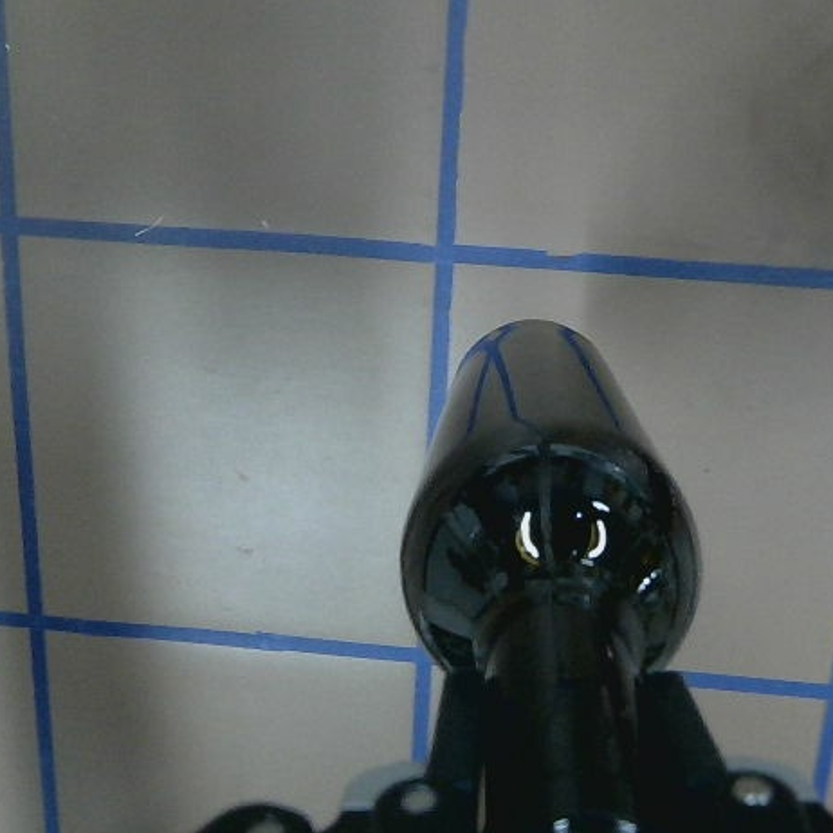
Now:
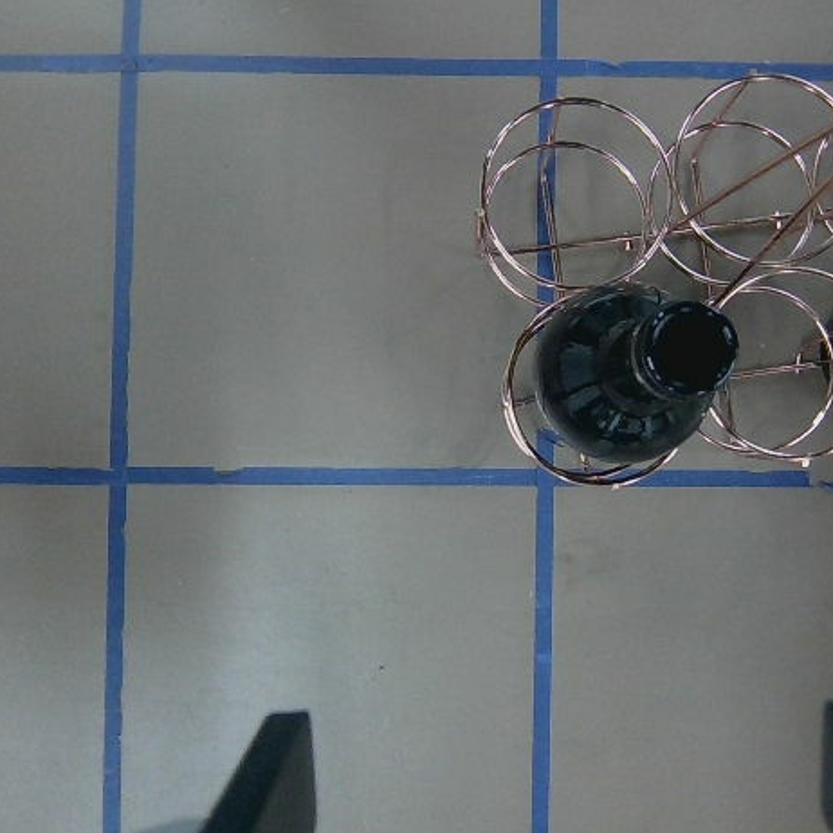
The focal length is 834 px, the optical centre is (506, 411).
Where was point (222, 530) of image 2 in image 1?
[552, 319]
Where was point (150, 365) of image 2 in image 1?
[484, 130]
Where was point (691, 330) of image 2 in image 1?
out of view
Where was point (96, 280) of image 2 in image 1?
[427, 26]
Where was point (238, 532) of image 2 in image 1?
[569, 322]
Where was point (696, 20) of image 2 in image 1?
out of view
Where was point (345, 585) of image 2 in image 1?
[677, 385]
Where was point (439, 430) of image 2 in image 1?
[799, 223]
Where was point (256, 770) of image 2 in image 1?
on the gripper
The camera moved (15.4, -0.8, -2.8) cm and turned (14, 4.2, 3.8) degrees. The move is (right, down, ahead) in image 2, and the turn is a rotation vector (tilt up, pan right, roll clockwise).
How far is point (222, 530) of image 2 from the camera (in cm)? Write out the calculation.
Match in image 1: (552, 319)
Lens distortion: small
Without the rotation = (552, 319) rotated by (-14, -4.2, -3.8) degrees = (491, 523)
Disparity in x = 491 - 222 = 269 px
Pixels from centre = 491 - 506 = -15 px
Depth = (focal length × move right - pixels from centre × move ahead) / disparity = (834 × 15.4 - (-15) × (-2.8)) / 269 = (12843.6 - 42) / 269 = 12801.6 / 269 = 47.6 cm
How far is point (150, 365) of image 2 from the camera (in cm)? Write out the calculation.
Match in image 1: (484, 130)
Lens distortion: small
Without the rotation = (484, 130) rotated by (-14, -4.2, -3.8) degrees = (414, 347)
Disparity in x = 414 - 150 = 264 px
Pixels from centre = 414 - 506 = -92 px
Depth = (focal length × move right - pixels from centre × move ahead) / disparity = (834 × 15.4 - (-92) × (-2.8)) / 264 = (12843.6 - 257.6) / 264 = 12586 / 264 = 47.7 cm
